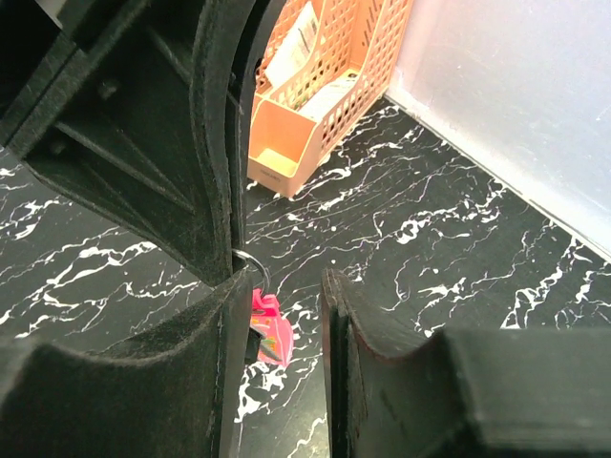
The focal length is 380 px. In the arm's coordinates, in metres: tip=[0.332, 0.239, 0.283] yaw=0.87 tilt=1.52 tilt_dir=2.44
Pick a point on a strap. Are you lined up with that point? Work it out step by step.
Strap: at (274, 330)
Where the gripper would land if lowered vertically: (284, 321)
Offset right in the image ≈ -0.005 m
Offset up in the image ≈ -0.005 m
Image right, in the arm's axes = (cos(yaw), sin(yaw)) = (cos(0.87), sin(0.87)) = (0.645, 0.764)
Image up, in the arm's axes = (-sin(yaw), cos(yaw)) = (-0.764, 0.645)
Move = offset right × image right + offset up × image up = -0.005 × (0.645, 0.764) + (-0.005) × (-0.764, 0.645) = (0.001, -0.007) m
New position = tip + move = (0.332, 0.239) + (0.001, -0.007) = (0.333, 0.232) m
Length of the move = √(0.001² + (-0.007)²) = 0.007 m
Lined up (within 0.02 m)? 0.007 < 0.02, so yes
